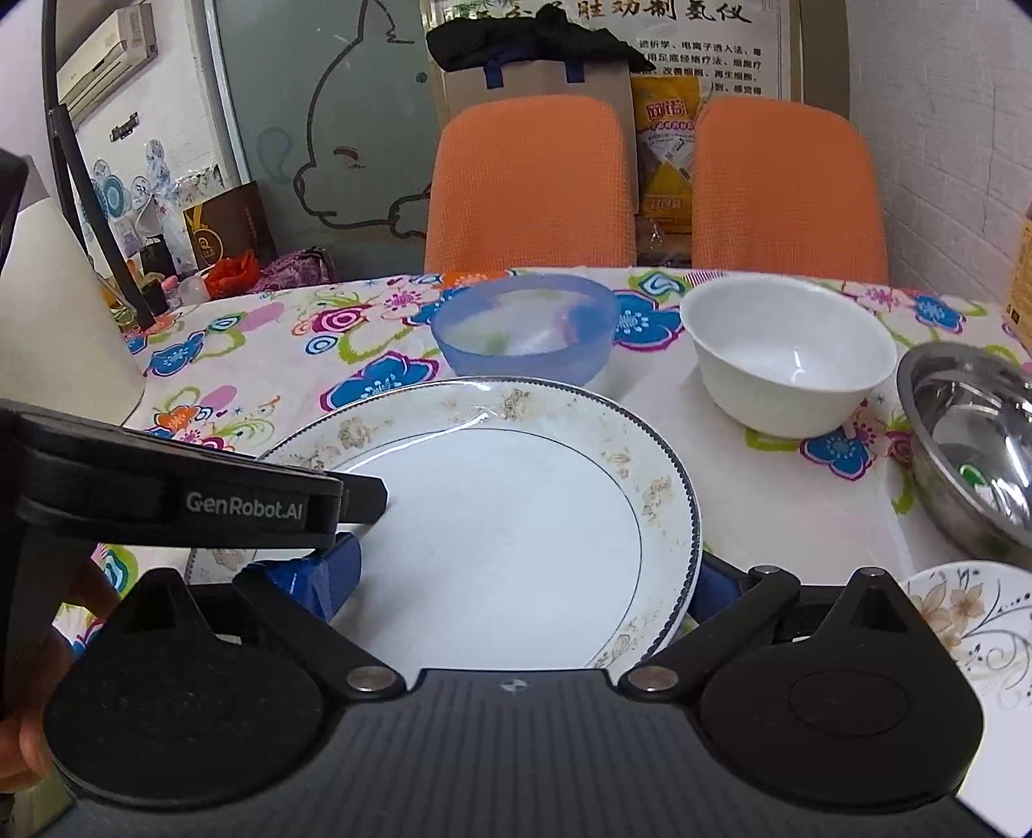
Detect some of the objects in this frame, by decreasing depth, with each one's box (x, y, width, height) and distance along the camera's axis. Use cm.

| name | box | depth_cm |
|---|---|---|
| cardboard box | [184, 182, 93, 87] | 126.6 |
| red plastic bag | [204, 251, 57, 49] | 119.2 |
| yellow snack bag | [631, 76, 69, 157] | 91.0 |
| cardboard box | [442, 61, 197, 146] | 83.5 |
| black cloth | [426, 5, 229, 67] | 83.3 |
| orange chair | [425, 95, 210, 178] | 71.7 |
| orange chair | [693, 96, 195, 188] | 64.5 |
| blue translucent bowl | [431, 274, 188, 111] | 30.2 |
| white bowl | [680, 273, 218, 166] | 25.0 |

